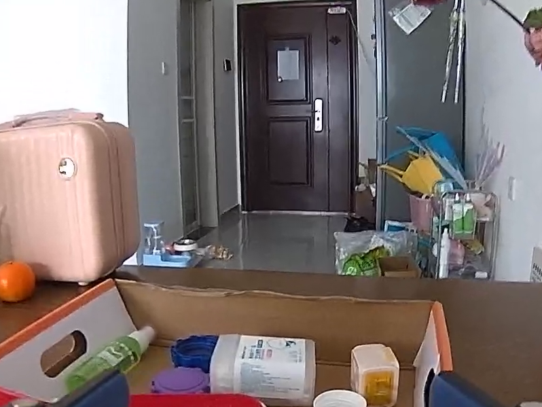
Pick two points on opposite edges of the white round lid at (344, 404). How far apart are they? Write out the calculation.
Physical size ≈ 4.2 cm
Edges: (313, 404), (367, 404)
Size in pixels = 367 - 313 = 54 px
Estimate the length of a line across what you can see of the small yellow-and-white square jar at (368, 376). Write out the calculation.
Physical size ≈ 3.9 cm
Edges: (350, 376), (399, 376)
Size in pixels = 399 - 350 = 49 px
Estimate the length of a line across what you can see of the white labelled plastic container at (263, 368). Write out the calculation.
Physical size ≈ 8.5 cm
Edges: (209, 366), (316, 373)
Size in pixels = √((316 - 209)² + (373 - 366)²) = 107 px
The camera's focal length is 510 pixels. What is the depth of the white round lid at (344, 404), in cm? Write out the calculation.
Depth = focal length × physical size / size in pixels = 510 × 4.2 / 54 = 39.7 cm
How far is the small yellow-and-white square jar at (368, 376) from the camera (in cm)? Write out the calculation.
Depth = focal length × physical size / size in pixels = 510 × 3.9 / 49 = 40.6 cm
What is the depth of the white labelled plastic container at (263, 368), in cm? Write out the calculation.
Depth = focal length × physical size / size in pixels = 510 × 8.5 / 107 = 40.5 cm
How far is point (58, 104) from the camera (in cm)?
288.3
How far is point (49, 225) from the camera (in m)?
0.681
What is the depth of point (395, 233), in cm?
295.0
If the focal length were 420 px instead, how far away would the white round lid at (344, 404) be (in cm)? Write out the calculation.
Depth = focal length × physical size / size in pixels = 420 × 4.2 / 54 = 32.7 cm
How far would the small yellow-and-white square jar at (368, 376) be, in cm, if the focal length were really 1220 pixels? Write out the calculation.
Depth = focal length × physical size / size in pixels = 1220 × 3.9 / 49 = 97.1 cm
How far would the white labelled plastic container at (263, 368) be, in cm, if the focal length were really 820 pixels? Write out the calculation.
Depth = focal length × physical size / size in pixels = 820 × 8.5 / 107 = 65.1 cm
